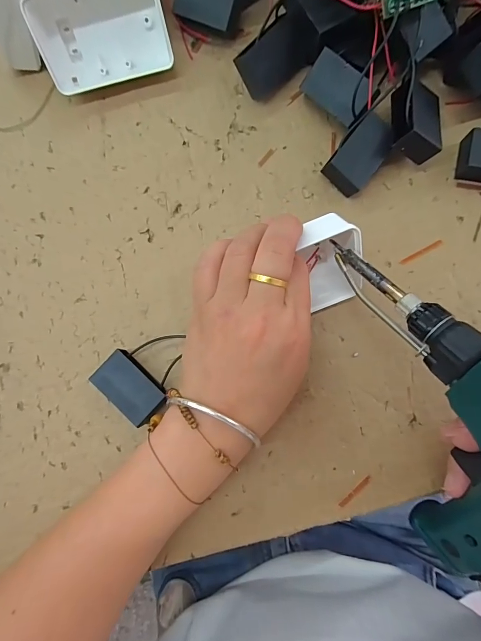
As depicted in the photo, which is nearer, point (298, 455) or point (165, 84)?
point (298, 455)

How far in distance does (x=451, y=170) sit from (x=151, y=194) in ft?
0.720

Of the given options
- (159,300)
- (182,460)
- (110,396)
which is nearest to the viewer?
(182,460)

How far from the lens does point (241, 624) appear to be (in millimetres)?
227

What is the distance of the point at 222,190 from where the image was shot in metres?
0.263

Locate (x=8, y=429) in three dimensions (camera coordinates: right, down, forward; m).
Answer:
(-0.168, 0.079, 0.246)

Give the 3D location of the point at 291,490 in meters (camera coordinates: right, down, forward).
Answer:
(0.034, 0.115, 0.235)

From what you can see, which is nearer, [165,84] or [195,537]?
[195,537]

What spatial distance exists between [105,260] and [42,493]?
0.564 feet

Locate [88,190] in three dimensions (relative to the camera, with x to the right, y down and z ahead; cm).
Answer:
(-11.7, -10.0, 26.7)

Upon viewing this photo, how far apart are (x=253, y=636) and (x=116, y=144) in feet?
1.153

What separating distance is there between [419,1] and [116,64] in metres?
0.211

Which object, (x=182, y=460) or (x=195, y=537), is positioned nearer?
(x=182, y=460)

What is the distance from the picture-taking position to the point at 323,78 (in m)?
0.248

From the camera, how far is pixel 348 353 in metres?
0.245

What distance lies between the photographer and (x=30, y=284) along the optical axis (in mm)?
259

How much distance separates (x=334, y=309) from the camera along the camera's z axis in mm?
248

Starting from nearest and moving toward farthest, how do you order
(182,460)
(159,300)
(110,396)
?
1. (182,460)
2. (110,396)
3. (159,300)

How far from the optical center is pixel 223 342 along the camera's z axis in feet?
0.593

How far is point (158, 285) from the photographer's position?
0.842 feet

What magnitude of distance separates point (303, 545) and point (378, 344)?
193mm

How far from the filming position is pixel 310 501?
23.3 cm

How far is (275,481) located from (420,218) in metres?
0.211
